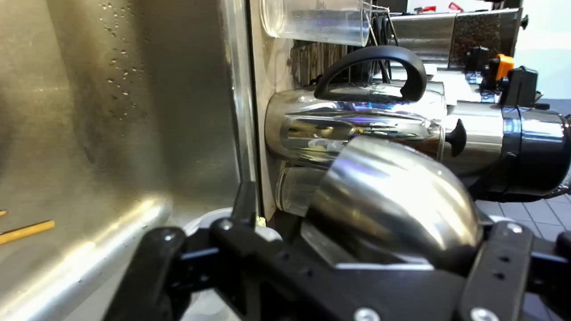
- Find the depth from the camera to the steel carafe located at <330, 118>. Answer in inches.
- It's 15.3 in away.
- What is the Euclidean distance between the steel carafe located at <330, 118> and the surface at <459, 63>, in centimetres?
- Roughly 73.2 cm.
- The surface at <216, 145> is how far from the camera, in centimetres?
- Its depth is about 37.0 cm.
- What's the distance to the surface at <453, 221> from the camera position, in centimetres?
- 11.7 cm.
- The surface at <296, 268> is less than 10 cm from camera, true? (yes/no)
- Yes.
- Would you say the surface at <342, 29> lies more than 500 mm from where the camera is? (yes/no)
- No.
